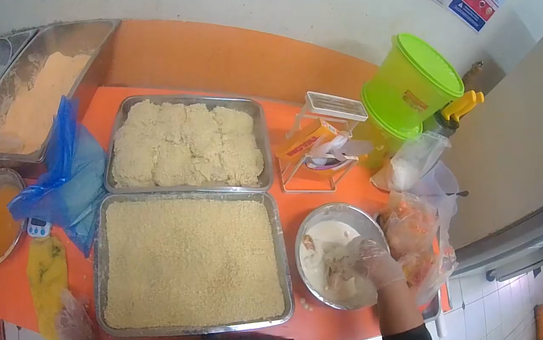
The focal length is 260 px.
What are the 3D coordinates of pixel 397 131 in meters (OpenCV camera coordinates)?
(0.319, -0.102, 0.609)

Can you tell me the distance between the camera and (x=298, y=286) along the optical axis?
0.514 meters

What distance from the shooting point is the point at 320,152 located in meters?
0.515

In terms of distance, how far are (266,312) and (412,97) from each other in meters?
0.549

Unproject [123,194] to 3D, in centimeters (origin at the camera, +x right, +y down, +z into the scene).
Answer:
(-30.7, 4.7, 48.1)

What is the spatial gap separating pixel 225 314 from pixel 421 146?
0.601 metres

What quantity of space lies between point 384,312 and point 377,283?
0.185 feet

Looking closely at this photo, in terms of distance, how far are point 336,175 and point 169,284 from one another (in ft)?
1.587

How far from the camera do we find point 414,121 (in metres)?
0.594

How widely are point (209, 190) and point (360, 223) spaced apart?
0.359 m

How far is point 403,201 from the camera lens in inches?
22.51

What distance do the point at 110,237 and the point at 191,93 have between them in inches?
16.13

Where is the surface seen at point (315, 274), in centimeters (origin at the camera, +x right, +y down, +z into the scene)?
(9.3, 22.0, 51.9)

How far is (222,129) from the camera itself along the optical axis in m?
0.643

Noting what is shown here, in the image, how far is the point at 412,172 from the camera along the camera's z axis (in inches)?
25.95

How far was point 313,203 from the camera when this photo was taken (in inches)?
26.23

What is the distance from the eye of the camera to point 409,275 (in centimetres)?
48.7

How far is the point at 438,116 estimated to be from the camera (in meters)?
0.624
